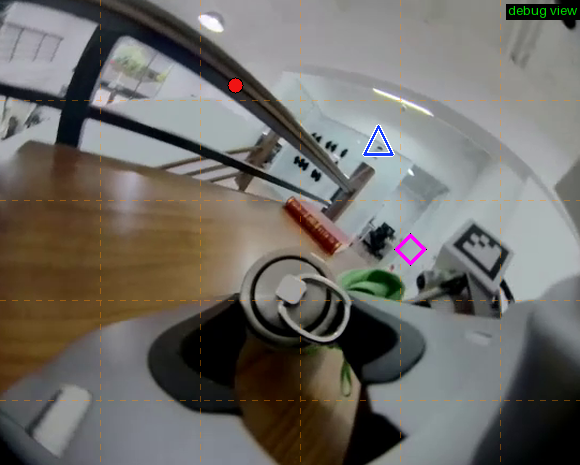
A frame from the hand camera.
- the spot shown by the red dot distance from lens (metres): 0.3
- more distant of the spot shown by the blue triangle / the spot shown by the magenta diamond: spot shown by the magenta diamond
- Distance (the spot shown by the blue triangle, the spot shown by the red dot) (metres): 3.5
